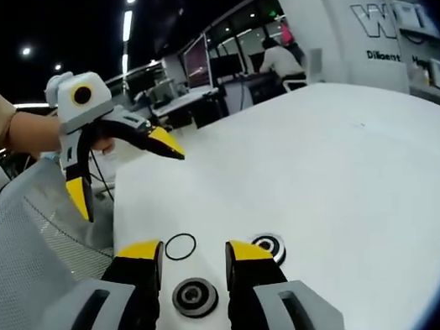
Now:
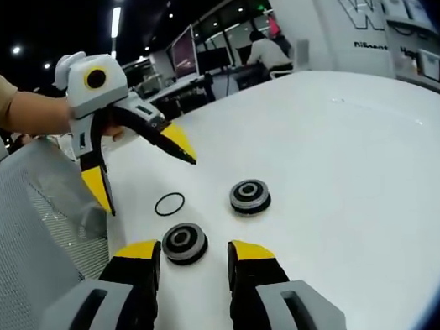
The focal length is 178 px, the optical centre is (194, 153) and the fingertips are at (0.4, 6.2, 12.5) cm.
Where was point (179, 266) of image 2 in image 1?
[192, 318]
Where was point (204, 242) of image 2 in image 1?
[215, 298]
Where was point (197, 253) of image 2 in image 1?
[209, 308]
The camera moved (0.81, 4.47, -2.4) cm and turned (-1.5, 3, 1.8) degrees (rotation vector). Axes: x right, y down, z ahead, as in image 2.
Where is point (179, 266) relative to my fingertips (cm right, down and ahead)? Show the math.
In image 1: (192, 318)
Lens distortion: too large to triangulate
Depth by eye: about 14.0 cm
Right of the camera: about -1.4 cm
Down from the camera: about 10.4 cm
From the fingertips = (right, down, depth) - fingertips = (-1.4, 10.4, 14.0) - (0.4, 6.2, 12.5) = (-1.8, 4.2, 1.5) cm
Would closing now pinch that exact spot? no
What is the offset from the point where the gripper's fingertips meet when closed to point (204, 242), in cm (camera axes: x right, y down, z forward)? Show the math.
In image 1: (215, 298)
Lens distortion: too large to triangulate
Depth by eye: about 14.8 cm
Right of the camera: about 0.9 cm
Down from the camera: about 8.1 cm
From the fingertips = (right, down, depth) - fingertips = (0.9, 8.1, 14.8) - (0.4, 6.2, 12.5) = (0.5, 1.9, 2.3) cm
Would closing now pinch that exact spot? no
